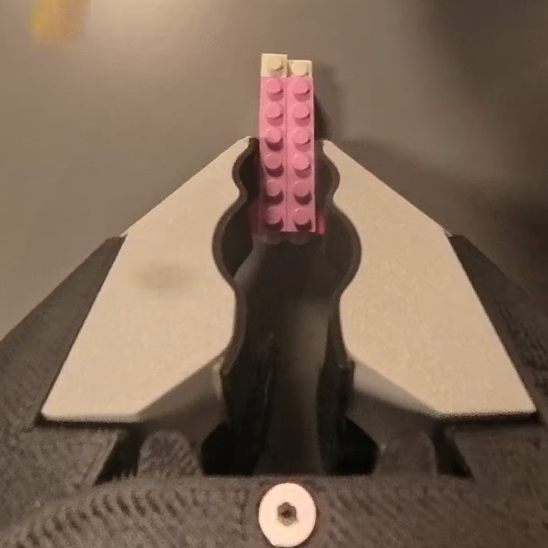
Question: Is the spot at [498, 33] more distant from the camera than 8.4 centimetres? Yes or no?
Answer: yes

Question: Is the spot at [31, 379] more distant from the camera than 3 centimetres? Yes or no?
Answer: yes

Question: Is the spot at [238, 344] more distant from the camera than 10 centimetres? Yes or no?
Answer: no

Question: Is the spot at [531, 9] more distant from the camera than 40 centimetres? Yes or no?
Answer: no

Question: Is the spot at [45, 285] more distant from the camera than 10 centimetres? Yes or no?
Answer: yes

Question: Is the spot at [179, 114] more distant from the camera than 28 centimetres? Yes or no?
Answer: no

